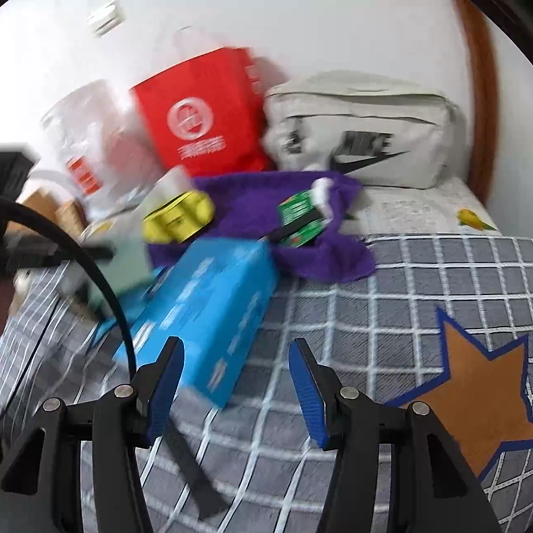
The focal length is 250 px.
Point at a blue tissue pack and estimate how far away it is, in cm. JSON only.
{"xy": [212, 300], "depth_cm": 20.1}
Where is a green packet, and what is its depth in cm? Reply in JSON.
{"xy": [296, 206], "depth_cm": 33.8}
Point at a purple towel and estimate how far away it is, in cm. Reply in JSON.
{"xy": [246, 199], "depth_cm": 42.1}
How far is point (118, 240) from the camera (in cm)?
23.7
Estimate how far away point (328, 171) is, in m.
0.358
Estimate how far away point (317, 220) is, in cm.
28.5
